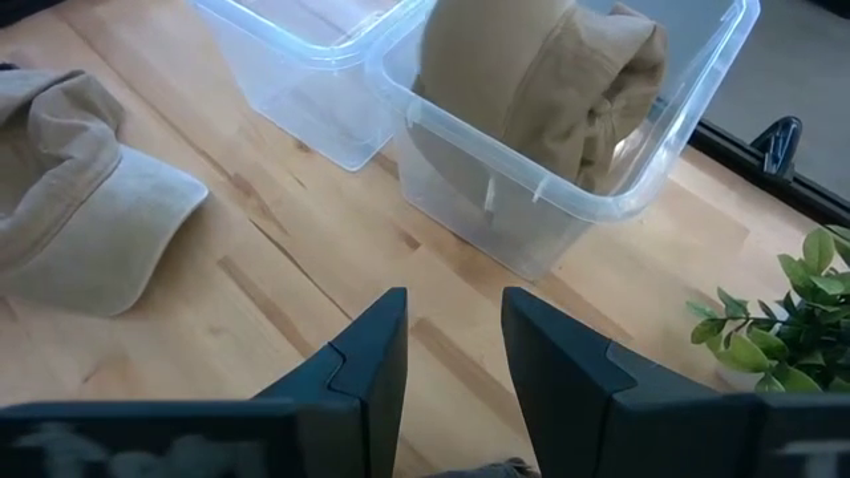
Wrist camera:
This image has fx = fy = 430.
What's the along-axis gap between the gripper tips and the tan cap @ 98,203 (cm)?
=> 21.8 cm
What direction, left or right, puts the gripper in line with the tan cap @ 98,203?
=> left
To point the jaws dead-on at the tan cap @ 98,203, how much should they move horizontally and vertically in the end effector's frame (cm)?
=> left by 25.8 cm and down by 3.3 cm
